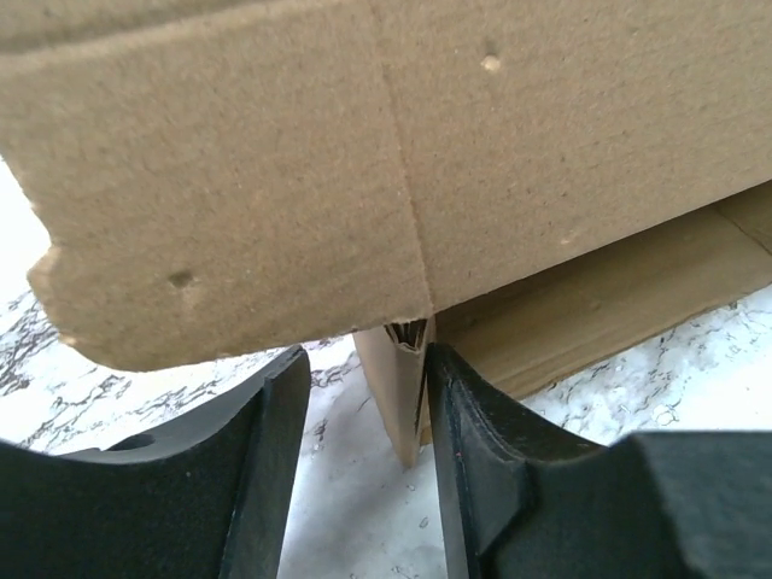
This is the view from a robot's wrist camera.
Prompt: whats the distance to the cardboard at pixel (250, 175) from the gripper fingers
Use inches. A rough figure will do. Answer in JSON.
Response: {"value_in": 4}

